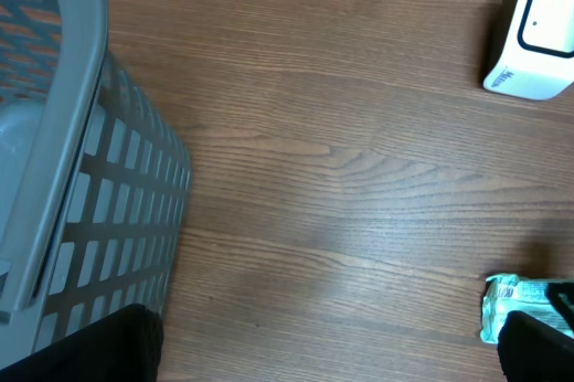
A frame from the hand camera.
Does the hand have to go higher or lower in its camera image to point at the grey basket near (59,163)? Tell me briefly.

Up, in the camera frame.

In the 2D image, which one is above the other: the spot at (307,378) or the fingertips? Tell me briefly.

The fingertips appear above the spot at (307,378) in the 2D image.

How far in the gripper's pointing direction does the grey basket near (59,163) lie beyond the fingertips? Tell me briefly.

Around 56 mm forward.

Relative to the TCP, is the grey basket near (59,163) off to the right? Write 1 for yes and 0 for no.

0

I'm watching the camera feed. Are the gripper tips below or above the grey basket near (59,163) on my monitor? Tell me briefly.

In the photo, the gripper tips are below the grey basket near (59,163).

